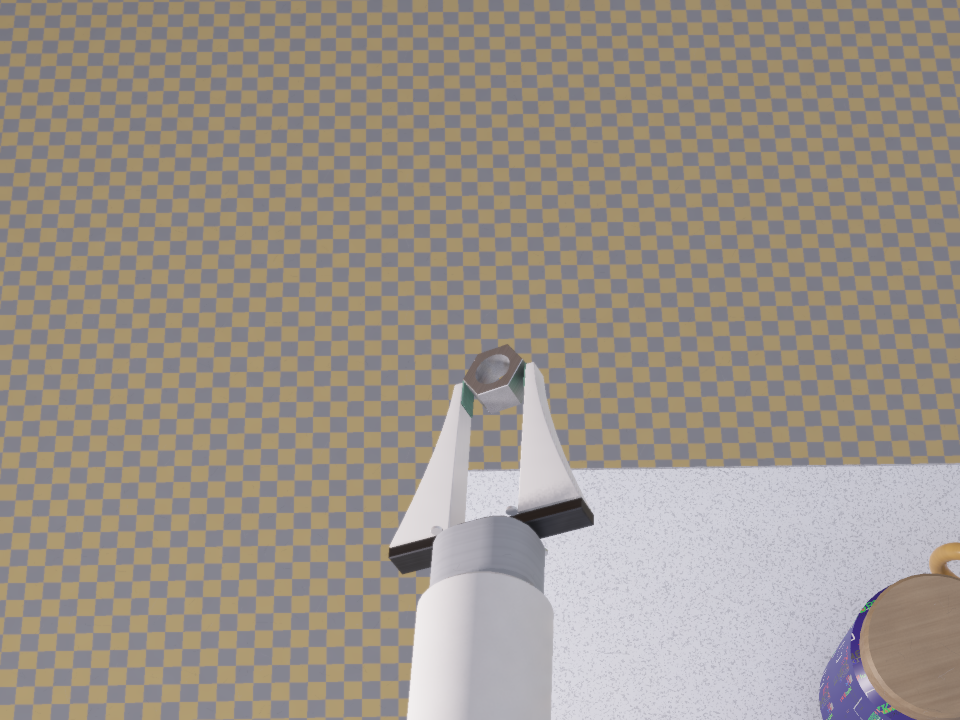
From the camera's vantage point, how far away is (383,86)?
2123 mm

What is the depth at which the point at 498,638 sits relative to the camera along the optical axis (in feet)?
2.318

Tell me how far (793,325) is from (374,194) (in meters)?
0.478

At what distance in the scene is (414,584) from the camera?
6.123 ft

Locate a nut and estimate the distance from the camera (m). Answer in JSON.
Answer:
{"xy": [492, 370], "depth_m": 0.841}

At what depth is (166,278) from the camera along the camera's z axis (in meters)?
2.012

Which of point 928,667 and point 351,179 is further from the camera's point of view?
point 351,179

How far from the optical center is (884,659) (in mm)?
959

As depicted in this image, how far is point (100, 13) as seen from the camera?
7.089ft

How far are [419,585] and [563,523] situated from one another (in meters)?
1.121

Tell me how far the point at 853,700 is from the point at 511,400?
29.7cm

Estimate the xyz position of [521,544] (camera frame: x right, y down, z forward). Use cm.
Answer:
(1.7, 7.4, 74.7)

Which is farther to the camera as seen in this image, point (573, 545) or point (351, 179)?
point (351, 179)

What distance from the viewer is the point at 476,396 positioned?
0.833m

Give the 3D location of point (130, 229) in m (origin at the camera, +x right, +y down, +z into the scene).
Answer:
(-0.380, -0.142, 2.037)

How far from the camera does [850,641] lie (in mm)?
984

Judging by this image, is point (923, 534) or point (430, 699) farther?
point (923, 534)

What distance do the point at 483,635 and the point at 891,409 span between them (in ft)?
4.339
